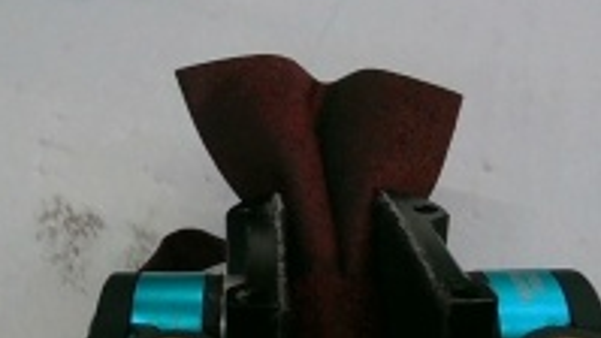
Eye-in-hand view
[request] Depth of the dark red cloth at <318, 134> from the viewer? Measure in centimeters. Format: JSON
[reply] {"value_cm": 12.9}
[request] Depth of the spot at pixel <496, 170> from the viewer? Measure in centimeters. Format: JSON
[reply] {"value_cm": 17.8}
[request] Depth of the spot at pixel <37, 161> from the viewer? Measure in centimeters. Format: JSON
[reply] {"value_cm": 18.5}
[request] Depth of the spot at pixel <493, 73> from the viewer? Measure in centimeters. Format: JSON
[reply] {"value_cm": 20.3}
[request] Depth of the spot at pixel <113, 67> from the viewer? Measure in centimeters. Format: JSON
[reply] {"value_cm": 21.0}
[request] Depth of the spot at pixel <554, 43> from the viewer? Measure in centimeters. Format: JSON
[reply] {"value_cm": 21.1}
